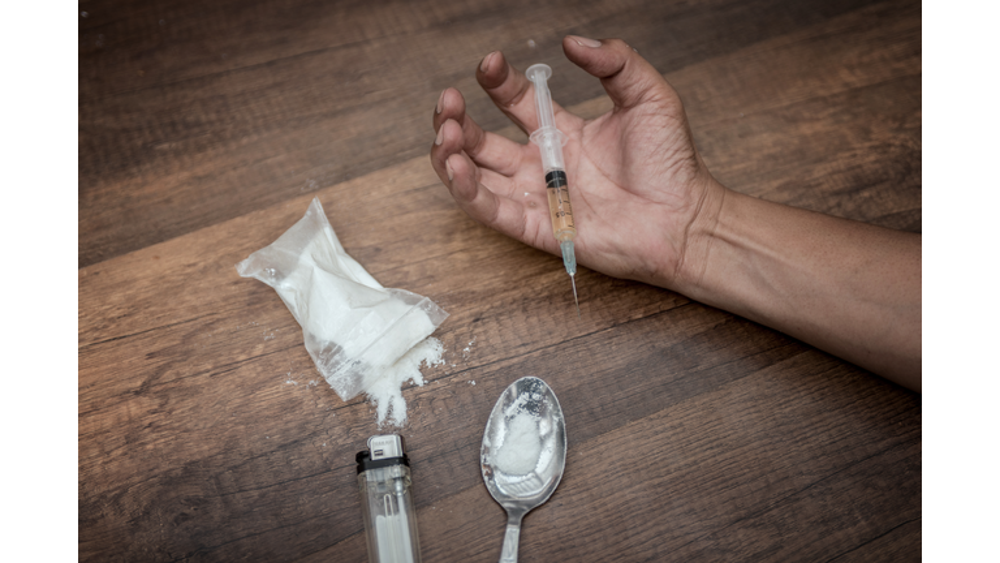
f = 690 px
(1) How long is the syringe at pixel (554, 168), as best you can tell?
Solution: It comes to about 12.9cm.
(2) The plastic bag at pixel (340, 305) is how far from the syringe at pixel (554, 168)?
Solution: Around 12.6cm.
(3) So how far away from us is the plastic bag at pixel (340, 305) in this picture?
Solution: Approximately 32.7cm.
